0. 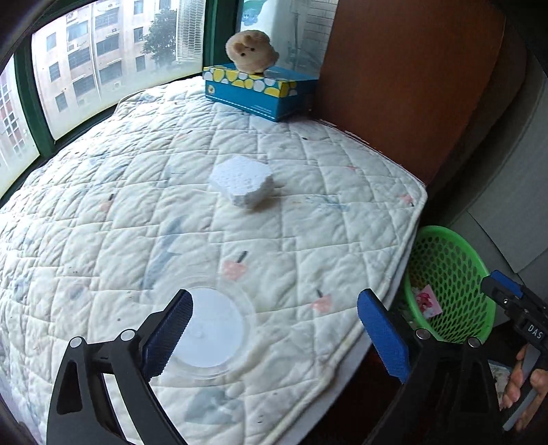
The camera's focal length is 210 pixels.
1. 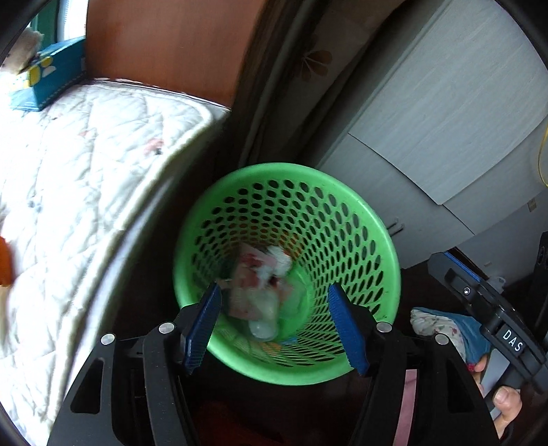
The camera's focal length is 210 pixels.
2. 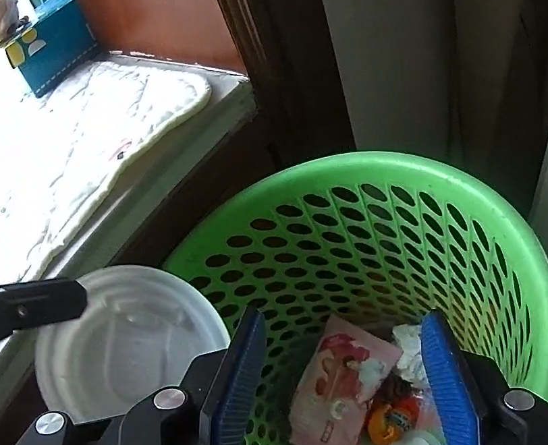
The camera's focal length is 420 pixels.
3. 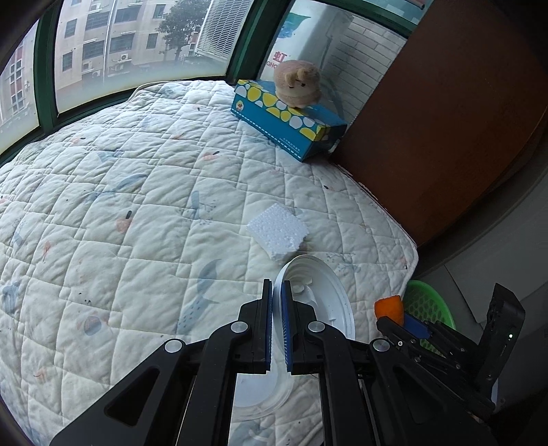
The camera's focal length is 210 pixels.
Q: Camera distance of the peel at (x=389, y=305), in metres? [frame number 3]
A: The camera is 0.197 m from the peel at (x=389, y=305).
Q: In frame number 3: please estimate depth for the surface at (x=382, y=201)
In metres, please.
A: Approximately 0.426 m.
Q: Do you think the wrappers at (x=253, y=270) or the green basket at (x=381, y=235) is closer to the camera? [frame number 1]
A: The closer one is the green basket.
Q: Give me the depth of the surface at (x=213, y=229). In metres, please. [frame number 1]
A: The depth is 0.276 m.
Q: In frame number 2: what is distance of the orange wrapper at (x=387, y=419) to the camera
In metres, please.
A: About 0.349 m from the camera.
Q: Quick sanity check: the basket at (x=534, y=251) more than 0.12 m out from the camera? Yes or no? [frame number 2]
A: Yes
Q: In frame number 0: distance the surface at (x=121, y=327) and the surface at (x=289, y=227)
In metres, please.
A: Straight line: 0.210 m.
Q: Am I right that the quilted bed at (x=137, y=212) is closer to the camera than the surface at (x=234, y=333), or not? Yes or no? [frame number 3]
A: No
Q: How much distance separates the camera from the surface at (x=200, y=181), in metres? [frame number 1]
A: It's 0.255 m away.
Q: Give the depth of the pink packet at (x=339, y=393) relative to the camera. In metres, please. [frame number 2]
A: Around 0.357 m.
